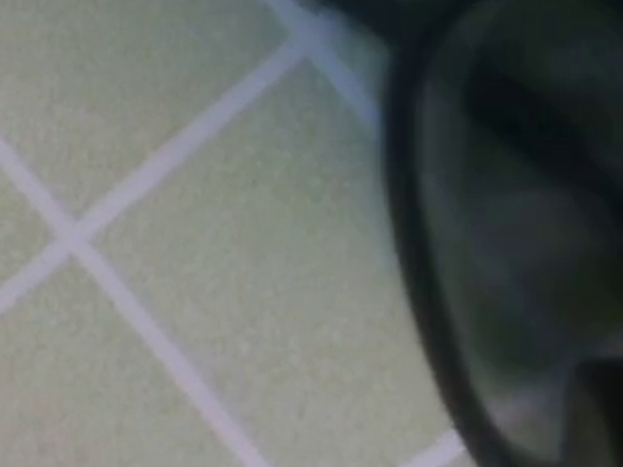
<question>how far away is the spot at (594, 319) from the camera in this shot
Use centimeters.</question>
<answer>Its depth is about 14.0 centimeters.</answer>
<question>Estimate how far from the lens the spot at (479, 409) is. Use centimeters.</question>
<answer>It's roughly 14.7 centimeters from the lens.</answer>
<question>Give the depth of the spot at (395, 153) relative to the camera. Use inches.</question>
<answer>5.6 inches.</answer>
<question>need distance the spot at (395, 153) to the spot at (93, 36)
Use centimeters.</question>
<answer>About 3.9 centimeters apart.</answer>
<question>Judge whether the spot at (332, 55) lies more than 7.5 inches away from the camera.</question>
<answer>no</answer>
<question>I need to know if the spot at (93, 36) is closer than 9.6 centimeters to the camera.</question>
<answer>no</answer>
